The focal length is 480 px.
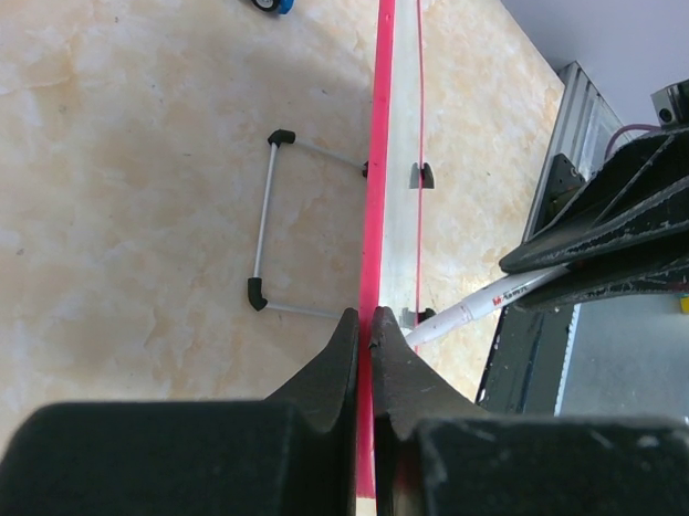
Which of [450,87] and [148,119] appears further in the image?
[450,87]

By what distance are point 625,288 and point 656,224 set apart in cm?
2.5

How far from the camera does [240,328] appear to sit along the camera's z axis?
366 millimetres

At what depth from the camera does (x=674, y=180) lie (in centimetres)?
17.3

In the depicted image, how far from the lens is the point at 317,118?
44.9cm

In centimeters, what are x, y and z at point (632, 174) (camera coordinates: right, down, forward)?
(11.8, -3.5, 18.9)

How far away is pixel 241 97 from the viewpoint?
1.342ft

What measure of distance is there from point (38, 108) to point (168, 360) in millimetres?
187

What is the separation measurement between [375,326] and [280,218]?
0.943 feet

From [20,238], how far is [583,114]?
30.53 inches

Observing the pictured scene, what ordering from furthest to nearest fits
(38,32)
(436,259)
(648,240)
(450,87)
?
(450,87), (436,259), (38,32), (648,240)

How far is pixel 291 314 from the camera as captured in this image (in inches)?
15.44

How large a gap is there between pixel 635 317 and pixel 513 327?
0.984 feet

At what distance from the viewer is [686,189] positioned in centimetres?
14.3

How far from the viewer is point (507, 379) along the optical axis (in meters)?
0.518

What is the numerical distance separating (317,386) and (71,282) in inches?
11.04

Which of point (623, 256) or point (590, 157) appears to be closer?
point (623, 256)

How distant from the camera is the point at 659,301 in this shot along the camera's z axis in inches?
30.13

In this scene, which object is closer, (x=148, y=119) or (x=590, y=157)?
(x=148, y=119)

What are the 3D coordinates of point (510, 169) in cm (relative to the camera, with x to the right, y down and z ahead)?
(21.6, -11.5, 61.1)

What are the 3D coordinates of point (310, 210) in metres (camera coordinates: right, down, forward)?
(-0.030, -0.042, 0.423)

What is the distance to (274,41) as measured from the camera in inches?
17.35

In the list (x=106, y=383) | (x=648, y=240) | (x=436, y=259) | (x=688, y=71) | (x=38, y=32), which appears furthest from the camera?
(x=688, y=71)
